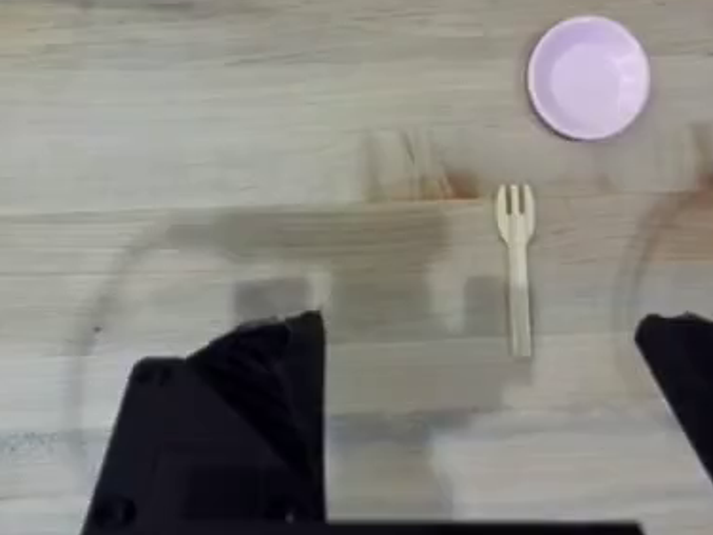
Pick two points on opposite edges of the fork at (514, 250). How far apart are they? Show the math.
Physical span ≈ 11.2 cm
Edges: (514, 185), (514, 356)
Span in pixels = 356 − 185 = 171 px
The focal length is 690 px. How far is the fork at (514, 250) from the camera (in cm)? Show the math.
Distance = focal length × physical span / span in pixels = 690 × 11.2 / 171 = 45.2 cm
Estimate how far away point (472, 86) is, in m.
0.452
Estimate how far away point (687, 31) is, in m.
0.459
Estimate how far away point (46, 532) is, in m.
0.441
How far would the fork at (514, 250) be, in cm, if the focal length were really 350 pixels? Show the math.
Distance = focal length × physical span / span in pixels = 350 × 11.2 / 171 = 22.9 cm
